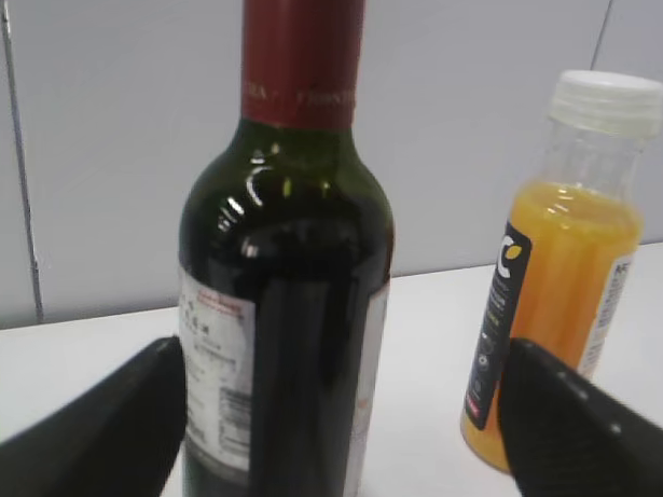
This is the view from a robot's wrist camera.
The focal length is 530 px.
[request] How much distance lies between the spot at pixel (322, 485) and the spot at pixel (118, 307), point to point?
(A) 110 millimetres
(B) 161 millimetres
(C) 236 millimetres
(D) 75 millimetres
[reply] (C)
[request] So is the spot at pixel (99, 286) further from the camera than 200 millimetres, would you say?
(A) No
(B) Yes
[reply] (B)
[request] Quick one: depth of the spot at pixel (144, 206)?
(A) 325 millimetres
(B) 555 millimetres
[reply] (A)
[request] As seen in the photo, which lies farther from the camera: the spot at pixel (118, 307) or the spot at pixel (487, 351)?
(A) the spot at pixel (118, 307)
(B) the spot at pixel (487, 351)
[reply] (A)
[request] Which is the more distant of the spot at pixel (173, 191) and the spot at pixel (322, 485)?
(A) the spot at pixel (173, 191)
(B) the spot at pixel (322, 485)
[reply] (A)
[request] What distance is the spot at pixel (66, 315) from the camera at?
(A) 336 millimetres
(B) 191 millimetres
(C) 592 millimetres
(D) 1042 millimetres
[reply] (A)
